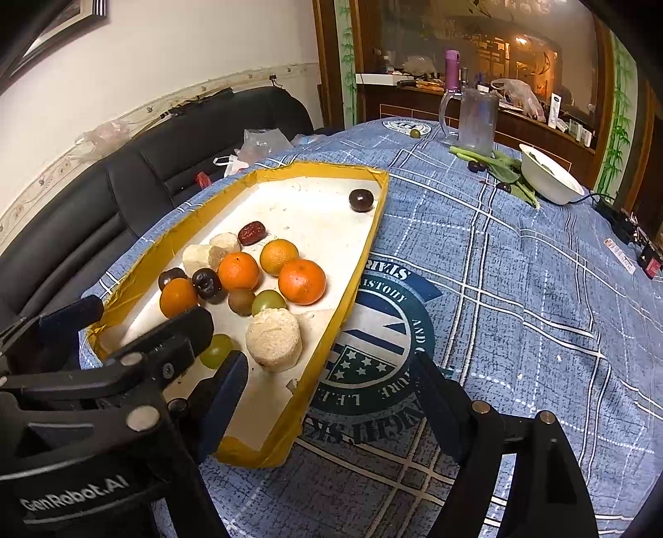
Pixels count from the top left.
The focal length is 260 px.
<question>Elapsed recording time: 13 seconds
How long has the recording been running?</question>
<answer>13 seconds</answer>
<question>From where the camera sits, does point (283, 327) lie nearer than point (251, 311)?</question>
<answer>Yep.</answer>
<question>Find the distance between point (390, 457) and the camera.</question>
<answer>Close to 11.7 cm.</answer>
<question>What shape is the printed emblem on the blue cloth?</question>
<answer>The printed emblem is round.</answer>
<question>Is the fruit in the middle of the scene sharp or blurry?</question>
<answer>Sharp</answer>
<question>I'd like the distance from the camera to the yellow-rimmed white tray at (356, 272).</question>
<answer>15.5 cm, roughly.</answer>
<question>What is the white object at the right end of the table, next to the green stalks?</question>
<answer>A white bowl</answer>
